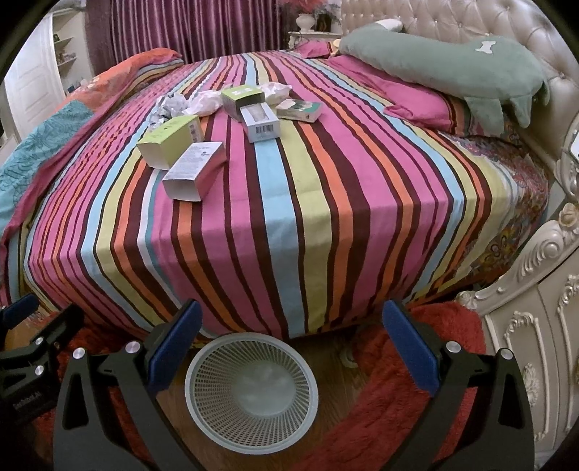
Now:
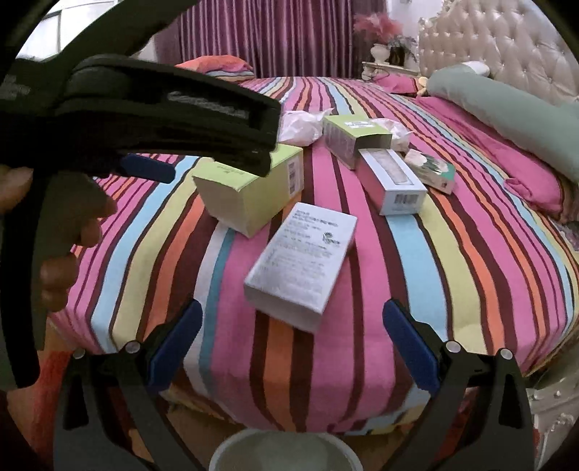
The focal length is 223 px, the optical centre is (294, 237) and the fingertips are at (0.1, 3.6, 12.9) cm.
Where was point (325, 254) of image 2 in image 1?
[200, 160]
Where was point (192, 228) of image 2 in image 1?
[139, 176]
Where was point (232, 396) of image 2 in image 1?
[166, 261]
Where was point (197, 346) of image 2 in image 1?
[144, 230]
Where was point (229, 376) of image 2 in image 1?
[161, 240]
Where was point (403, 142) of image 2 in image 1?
[281, 96]
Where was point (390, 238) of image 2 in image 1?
[253, 153]
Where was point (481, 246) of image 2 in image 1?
[332, 149]
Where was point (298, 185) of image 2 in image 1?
[199, 138]
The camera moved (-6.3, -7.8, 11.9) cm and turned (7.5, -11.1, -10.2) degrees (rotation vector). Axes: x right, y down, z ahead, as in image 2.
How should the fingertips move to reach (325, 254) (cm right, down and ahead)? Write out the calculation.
Match in image 1: (200, 160)
Lens distortion: too large to triangulate
Depth ≈ 12.7 cm
Right of the camera = (x − centre x) × depth ÷ focal length = (325 − 294) × 12.7 ÷ 223 = 1.8 cm
Down from the camera = (y − centre y) × depth ÷ focal length = (254 − 237) × 12.7 ÷ 223 = 1.0 cm
From the fingertips = (right, down, depth) − fingertips = (1.8, 1.0, 12.7) − (0.1, 3.6, 12.9) = (1.7, -2.6, -0.2) cm
Between the fingers? no
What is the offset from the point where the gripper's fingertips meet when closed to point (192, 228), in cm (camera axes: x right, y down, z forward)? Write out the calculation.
Match in image 1: (139, 176)
Lens distortion: too large to triangulate
Depth ≈ 19.3 cm
Right of the camera ≈ -9.5 cm
Down from the camera ≈ -0.9 cm
From the fingertips = (right, down, depth) − fingertips = (-9.5, -0.9, 19.3) − (0.1, 3.6, 12.9) = (-9.6, -4.5, 6.4) cm
Between the fingers? no
